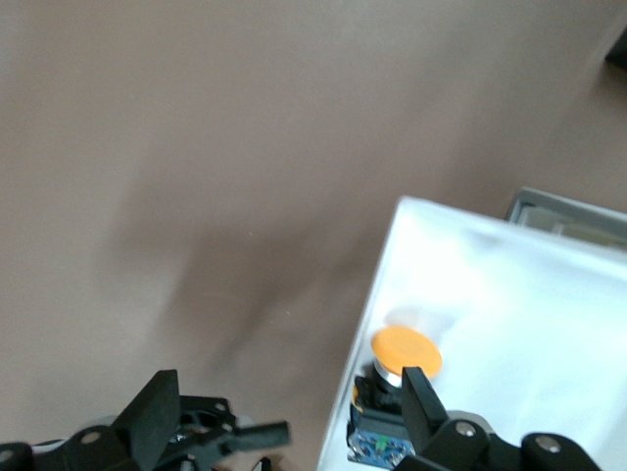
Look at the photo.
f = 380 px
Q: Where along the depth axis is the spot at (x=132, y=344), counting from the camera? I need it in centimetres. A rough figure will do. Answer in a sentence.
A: The camera is 50 cm from the spot at (x=132, y=344).
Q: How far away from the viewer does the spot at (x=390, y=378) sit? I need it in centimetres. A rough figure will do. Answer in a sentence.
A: I'd say 20 cm.
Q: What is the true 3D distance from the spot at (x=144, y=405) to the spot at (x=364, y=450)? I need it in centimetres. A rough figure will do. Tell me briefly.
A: Looks like 15 cm.
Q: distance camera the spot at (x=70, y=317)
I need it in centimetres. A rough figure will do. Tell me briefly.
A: Looks like 50 cm.
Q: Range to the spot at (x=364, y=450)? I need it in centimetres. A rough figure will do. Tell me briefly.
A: 22 cm.
